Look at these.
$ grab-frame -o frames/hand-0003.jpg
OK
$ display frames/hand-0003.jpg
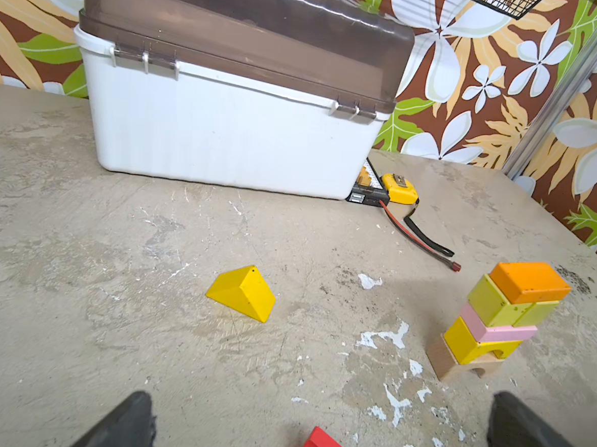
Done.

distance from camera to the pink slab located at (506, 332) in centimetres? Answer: 28.3cm
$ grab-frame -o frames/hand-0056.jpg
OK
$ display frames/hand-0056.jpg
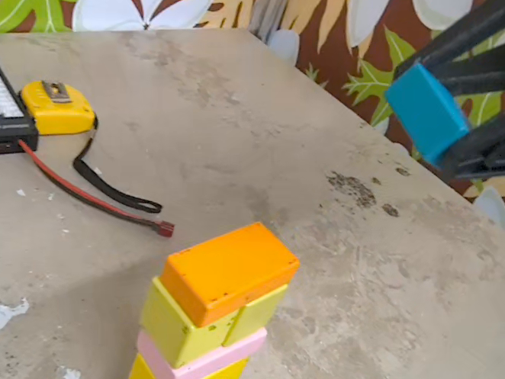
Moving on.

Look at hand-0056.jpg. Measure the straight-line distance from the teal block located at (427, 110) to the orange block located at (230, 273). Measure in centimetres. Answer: 9.2cm
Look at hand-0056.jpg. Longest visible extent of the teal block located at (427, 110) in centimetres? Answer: 3.0cm
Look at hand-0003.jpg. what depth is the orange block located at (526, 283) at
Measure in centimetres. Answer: 25.9cm
